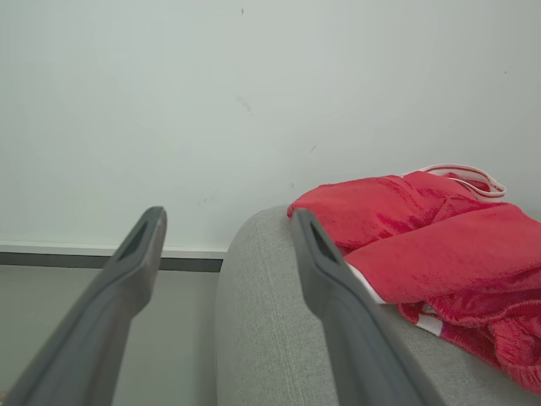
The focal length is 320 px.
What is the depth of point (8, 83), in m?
0.590
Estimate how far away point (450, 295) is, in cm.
23.9
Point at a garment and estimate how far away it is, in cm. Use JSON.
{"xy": [520, 292], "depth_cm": 21.7}
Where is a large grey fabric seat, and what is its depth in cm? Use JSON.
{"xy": [273, 364], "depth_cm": 27.8}
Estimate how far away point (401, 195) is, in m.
0.307
